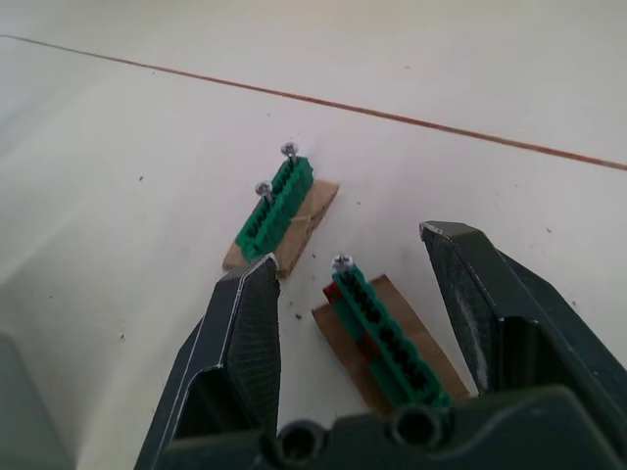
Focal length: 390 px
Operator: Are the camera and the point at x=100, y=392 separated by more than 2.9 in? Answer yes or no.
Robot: Yes
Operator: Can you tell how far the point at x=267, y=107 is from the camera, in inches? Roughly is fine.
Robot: About 9 in
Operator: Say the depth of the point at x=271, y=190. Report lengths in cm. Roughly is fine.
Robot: About 16 cm
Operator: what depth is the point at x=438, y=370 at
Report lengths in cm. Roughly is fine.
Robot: About 12 cm
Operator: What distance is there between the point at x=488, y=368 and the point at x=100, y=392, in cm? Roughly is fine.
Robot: About 14 cm
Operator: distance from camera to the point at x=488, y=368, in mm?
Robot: About 68 mm
